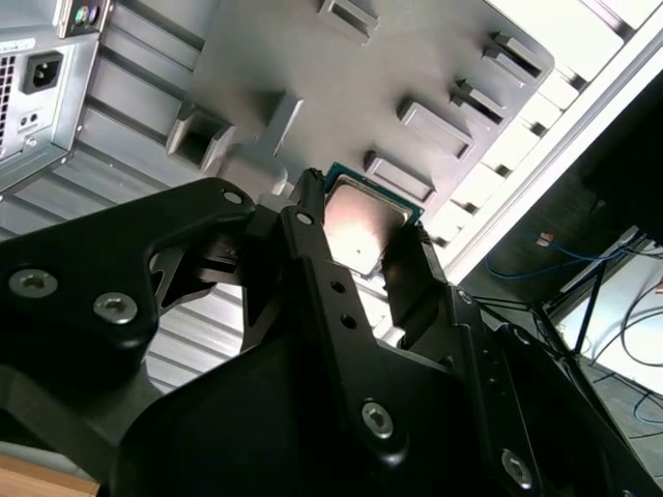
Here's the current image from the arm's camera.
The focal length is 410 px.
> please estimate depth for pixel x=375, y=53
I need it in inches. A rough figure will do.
It's roughly 11 in from the lens.
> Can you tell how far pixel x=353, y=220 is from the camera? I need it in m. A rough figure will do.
The camera is 0.15 m from pixel x=353, y=220.
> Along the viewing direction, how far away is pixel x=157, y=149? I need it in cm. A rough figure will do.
It's about 33 cm away.
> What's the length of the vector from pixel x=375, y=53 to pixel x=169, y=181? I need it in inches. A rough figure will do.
I get 8 in.
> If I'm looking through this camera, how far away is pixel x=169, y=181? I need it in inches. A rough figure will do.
It's about 14 in away.
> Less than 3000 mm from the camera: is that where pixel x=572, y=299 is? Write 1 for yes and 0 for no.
1
